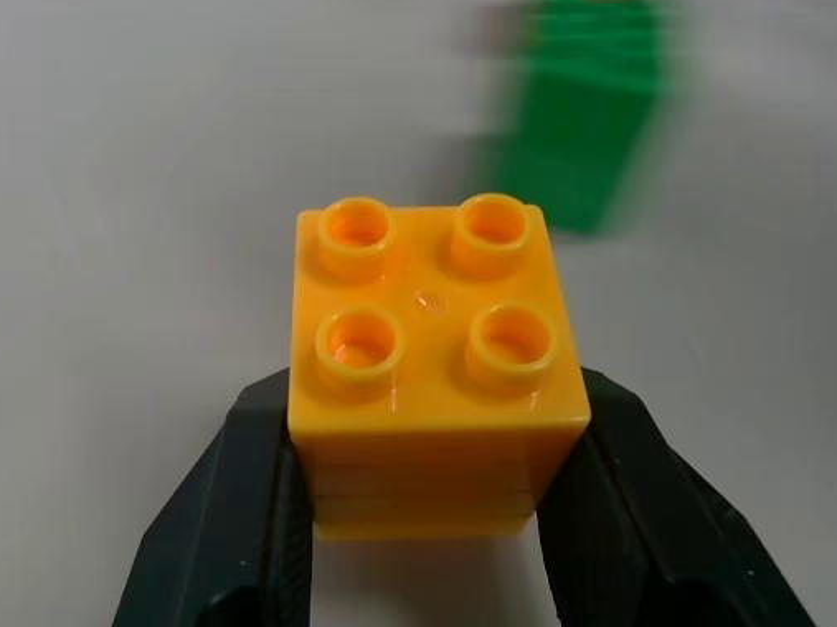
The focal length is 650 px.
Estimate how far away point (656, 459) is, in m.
0.068
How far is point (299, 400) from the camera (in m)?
0.074
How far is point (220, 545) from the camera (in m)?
0.061
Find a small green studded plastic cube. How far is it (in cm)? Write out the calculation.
Position in the image: (591, 73)
Edge pixels: (516, 91), (647, 123)
Size in pixels = √((647 - 516)² + (123 - 91)²) = 135 px
True size ≈ 2.6 cm
Distance from the camera = focal length · true size / size in pixels = 650 · 2.6 / 135 = 12.5 cm
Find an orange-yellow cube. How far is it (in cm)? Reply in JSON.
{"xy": [436, 386], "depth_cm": 7.4}
